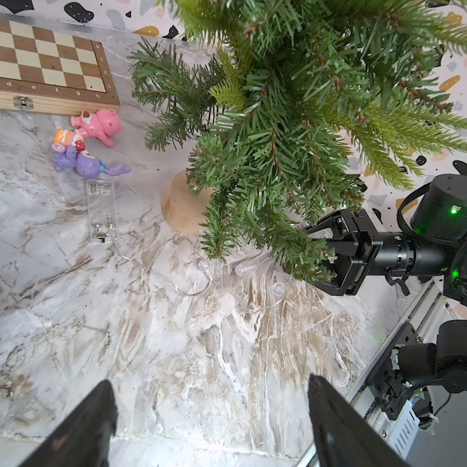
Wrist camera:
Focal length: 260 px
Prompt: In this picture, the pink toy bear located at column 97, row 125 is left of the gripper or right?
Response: From what I can see, left.

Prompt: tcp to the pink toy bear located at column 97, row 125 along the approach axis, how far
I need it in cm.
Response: About 33.2 cm along the axis.

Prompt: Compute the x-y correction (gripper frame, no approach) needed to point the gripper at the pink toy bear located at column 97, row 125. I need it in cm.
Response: Move the gripper 16.2 cm left and 6.1 cm up.

